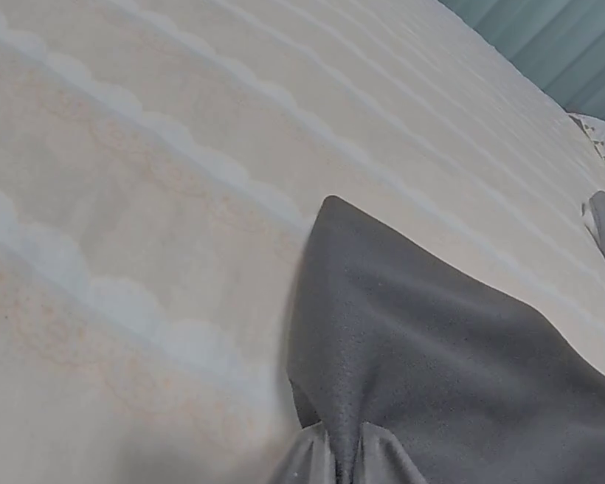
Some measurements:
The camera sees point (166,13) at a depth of 0.212 m.
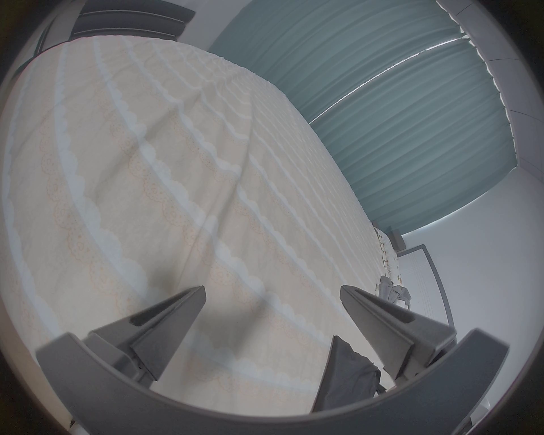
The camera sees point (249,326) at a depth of 0.121 m.
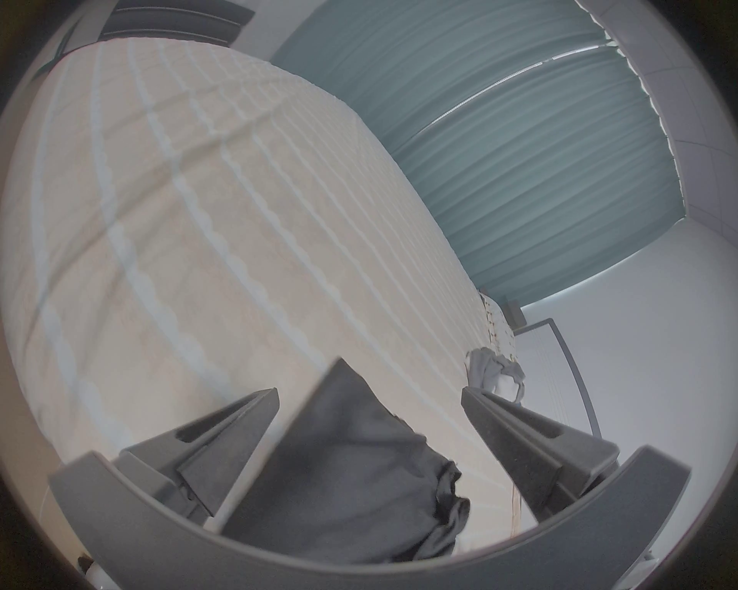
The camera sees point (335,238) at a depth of 0.291 m.
